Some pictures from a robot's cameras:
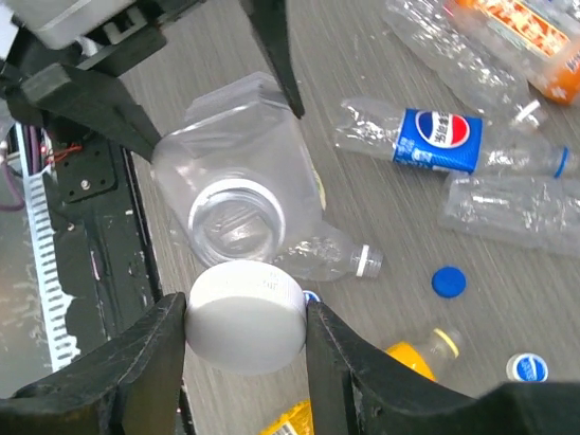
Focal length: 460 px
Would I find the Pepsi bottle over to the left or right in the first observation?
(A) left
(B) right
B
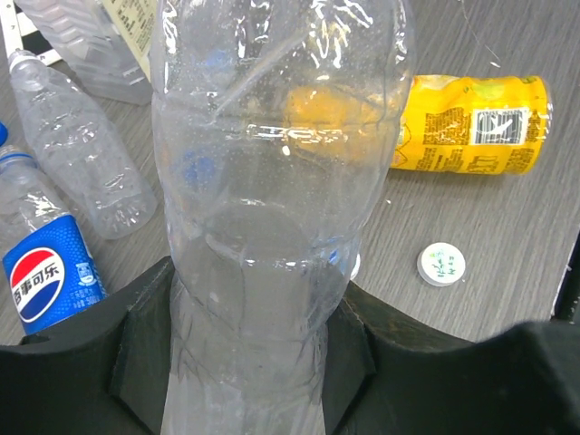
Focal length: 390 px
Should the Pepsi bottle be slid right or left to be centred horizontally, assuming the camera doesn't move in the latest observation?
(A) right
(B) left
A
